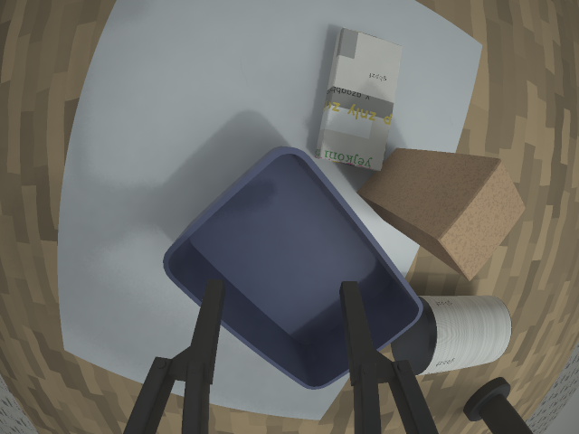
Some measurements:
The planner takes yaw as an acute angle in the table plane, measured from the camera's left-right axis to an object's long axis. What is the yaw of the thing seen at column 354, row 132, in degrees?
80

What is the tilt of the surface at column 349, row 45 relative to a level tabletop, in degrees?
0

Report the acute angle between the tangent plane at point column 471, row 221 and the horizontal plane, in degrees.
0

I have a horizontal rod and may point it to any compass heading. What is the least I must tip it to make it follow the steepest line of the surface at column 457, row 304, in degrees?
83

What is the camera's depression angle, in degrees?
74

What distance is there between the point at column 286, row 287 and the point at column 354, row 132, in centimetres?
13.6

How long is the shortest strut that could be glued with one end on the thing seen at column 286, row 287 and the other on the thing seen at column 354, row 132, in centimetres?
0.8

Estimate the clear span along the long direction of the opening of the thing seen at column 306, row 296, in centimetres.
15.4

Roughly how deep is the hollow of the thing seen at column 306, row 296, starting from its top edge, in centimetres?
5.5

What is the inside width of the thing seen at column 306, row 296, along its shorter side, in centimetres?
10.6

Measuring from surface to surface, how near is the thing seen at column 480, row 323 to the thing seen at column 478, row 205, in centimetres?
7.1

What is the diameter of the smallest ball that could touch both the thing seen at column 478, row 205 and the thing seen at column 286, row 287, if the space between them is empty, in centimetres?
1.6

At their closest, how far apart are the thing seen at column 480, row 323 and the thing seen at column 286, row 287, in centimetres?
1.5

